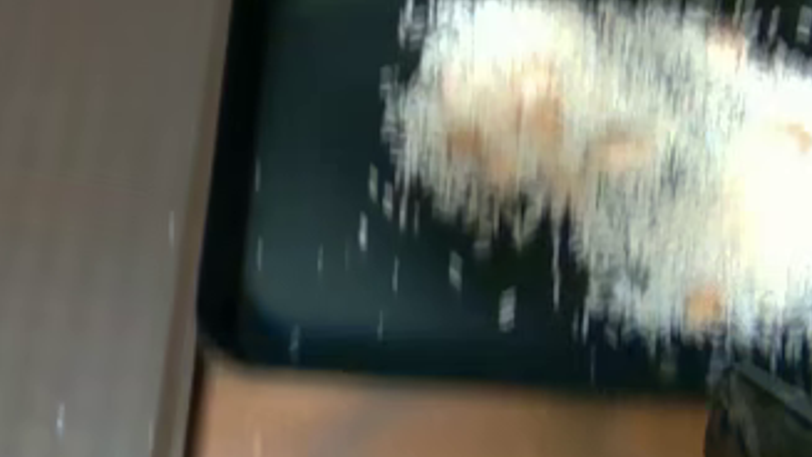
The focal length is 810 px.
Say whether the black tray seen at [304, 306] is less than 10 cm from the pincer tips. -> Nope
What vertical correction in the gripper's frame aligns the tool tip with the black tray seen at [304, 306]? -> 12.3 cm down
